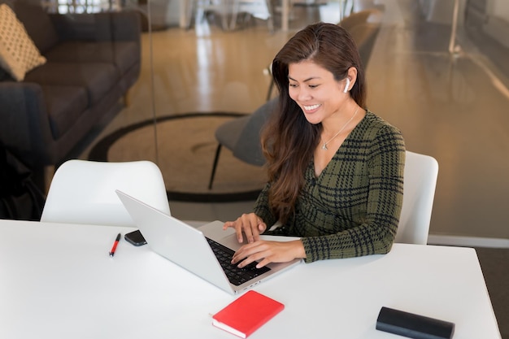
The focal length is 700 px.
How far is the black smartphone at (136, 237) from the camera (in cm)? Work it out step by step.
Edge pixels: (125, 240), (142, 234)
True size across the view ≈ 5.2 cm
Size in the image = sqrt((142 - 125)^2 + (240 - 234)^2) = 18 px
Depth = focal length * true size / size in the image = 700 * 5.2 / 18 = 202.2 cm
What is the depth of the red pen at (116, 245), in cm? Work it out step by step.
Edge pixels: (120, 233), (110, 256)
True size across the view ≈ 7.4 cm
Size in the image = sqrt((120 - 110)^2 + (256 - 233)^2) = 25 px
Depth = focal length * true size / size in the image = 700 * 7.4 / 25 = 207.2 cm
